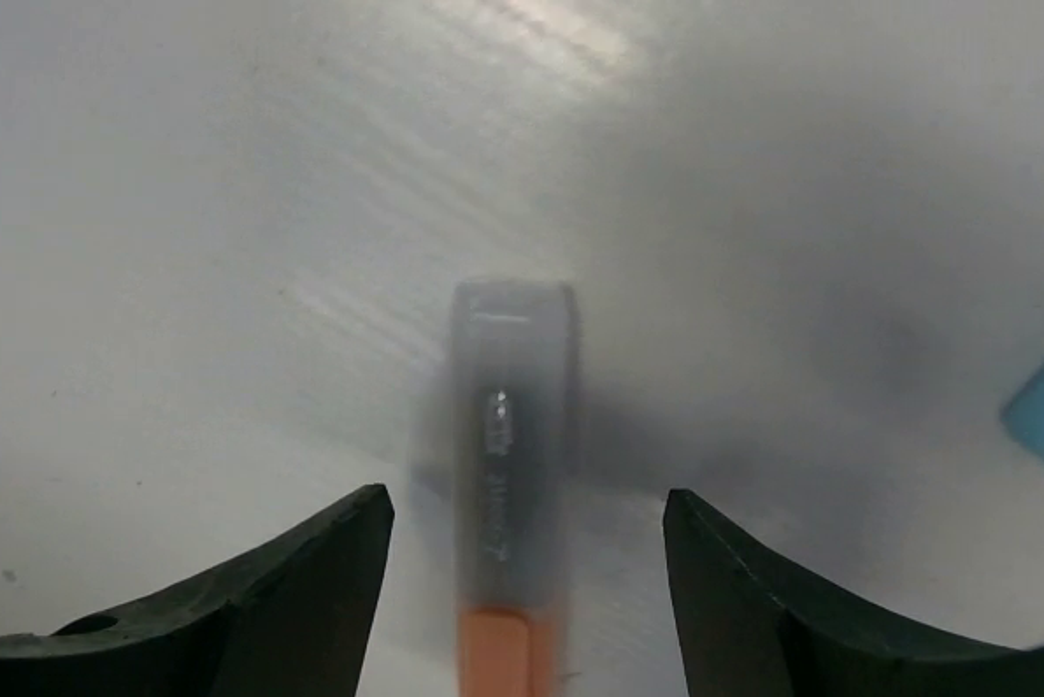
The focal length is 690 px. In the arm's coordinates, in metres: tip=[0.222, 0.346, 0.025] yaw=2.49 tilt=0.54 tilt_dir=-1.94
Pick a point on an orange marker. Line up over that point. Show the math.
Orange marker: at (509, 325)
Where the gripper would land: (529, 491)
Gap right in the picture ≈ -0.004 m
Gap up in the picture ≈ 0.038 m
Picture right, in the arm's axes = (cos(yaw), sin(yaw)) = (cos(2.49), sin(2.49)) = (-0.795, 0.606)
Picture up, in the arm's axes = (-sin(yaw), cos(yaw)) = (-0.606, -0.795)
Move = gap right · picture right + gap up · picture up = -0.004 · (-0.795, 0.606) + 0.038 · (-0.606, -0.795) = (-0.020, -0.033) m
New position = tip + move = (0.222, 0.346) + (-0.020, -0.033) = (0.202, 0.313) m
Length of the move = √((-0.020)² + (-0.033)²) = 0.039 m
Already lined up (within 0.02 m)? 0.039 ≥ 0.02, so no
